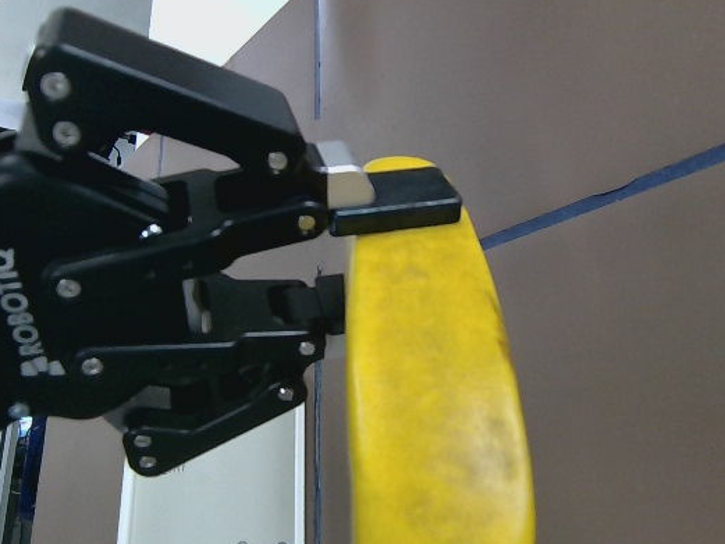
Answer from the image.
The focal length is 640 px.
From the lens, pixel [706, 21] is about 0.366 m away.
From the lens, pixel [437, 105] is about 0.529 m away.
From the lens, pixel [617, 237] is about 0.381 m away.
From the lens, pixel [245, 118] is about 0.137 m away.
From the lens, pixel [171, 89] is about 0.133 m away.
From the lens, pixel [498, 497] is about 0.109 m away.
